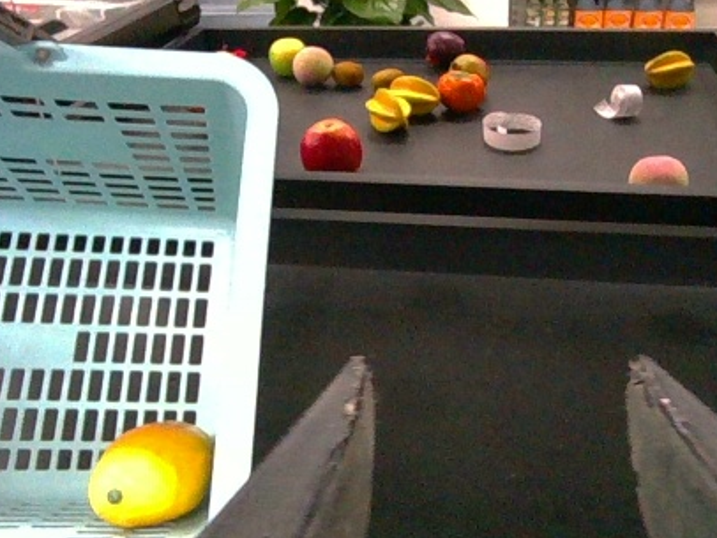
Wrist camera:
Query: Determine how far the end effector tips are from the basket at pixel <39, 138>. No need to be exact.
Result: It measures 44 cm.
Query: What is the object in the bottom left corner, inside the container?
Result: A yellow-orange fruit, possibly a mango
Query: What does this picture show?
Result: It shows a robot gripper's view of a light-coloured basket with a fruit in it, and more fruits scattered on a dark surface behind.
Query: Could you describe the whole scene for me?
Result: A pale plastic basket with slotted sides stands on the left, holding a single yellow-orange fruit. Behind it, assorted fruits and two rolls of tape are spread out on a dark surface, with green leaves visible at the top. Two gripper fingers reach in from the bottom edge over a dark, empty area.
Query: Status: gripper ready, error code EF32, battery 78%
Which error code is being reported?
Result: The error code being reported is EF32.
